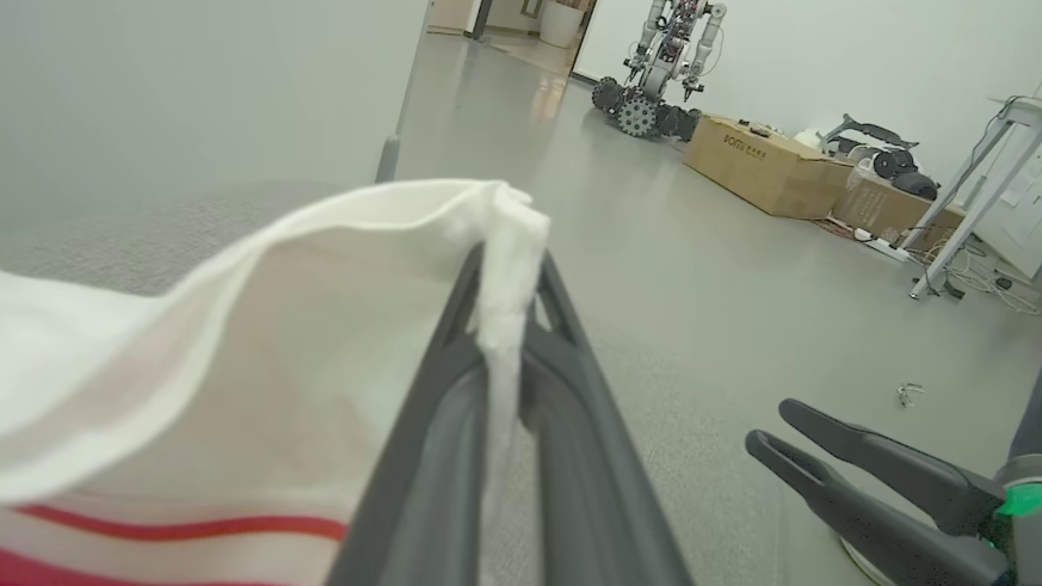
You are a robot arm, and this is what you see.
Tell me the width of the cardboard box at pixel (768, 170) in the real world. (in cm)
about 28.7 cm

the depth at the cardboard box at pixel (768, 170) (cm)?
about 228.8 cm

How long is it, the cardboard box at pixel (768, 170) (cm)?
about 62.0 cm

